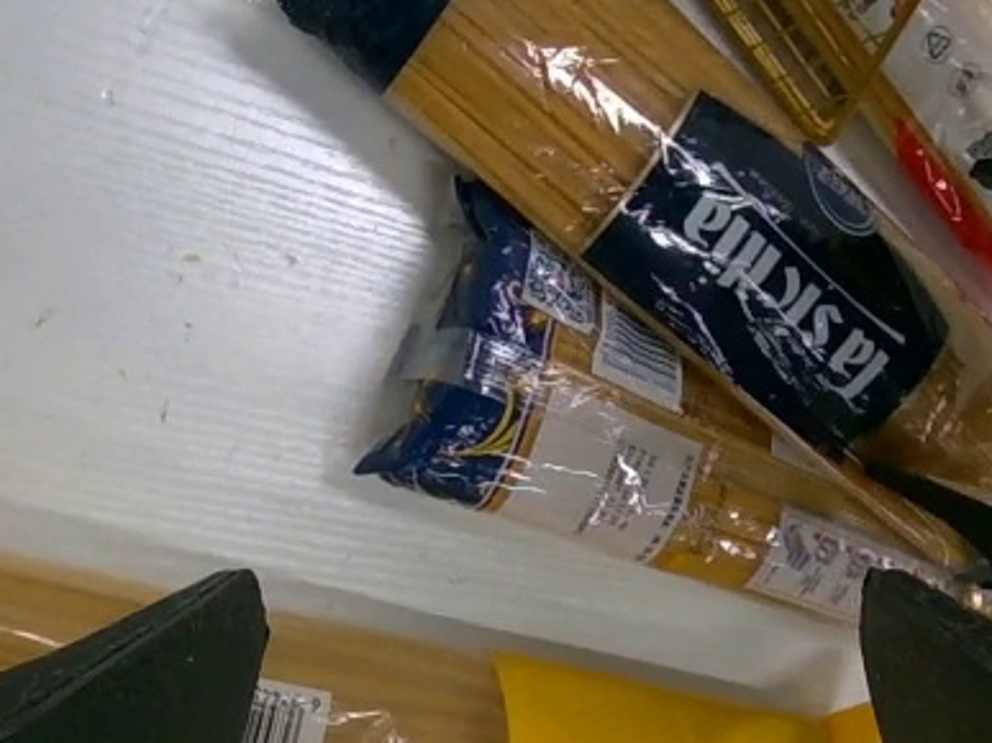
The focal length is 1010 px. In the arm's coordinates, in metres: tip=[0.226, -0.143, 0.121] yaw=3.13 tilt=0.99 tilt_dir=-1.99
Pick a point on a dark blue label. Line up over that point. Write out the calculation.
Dark blue label: at (749, 247)
Where the gripper would land: (328, 540)
Gap right in the image ≈ 0.098 m
Gap up in the image ≈ 0.075 m
Image right, in the arm's axes = (cos(yaw), sin(yaw)) = (cos(3.13), sin(3.13)) = (-1.000, 0.012)
Image up, in the arm's axes = (-sin(yaw), cos(yaw)) = (-0.012, -1.000)
Move = gap right * image right + gap up * image up = 0.098 * (-1.000, 0.012) + 0.075 * (-0.012, -1.000) = (-0.099, -0.074) m
Target = tip + move = (0.226, -0.143) + (-0.099, -0.074) = (0.127, -0.217) m
Distance to move = sqrt((-0.099)^2 + (-0.074)^2) = 0.124 m
Lined up before the move (within 0.02 m)? 0.124 >= 0.02, so no
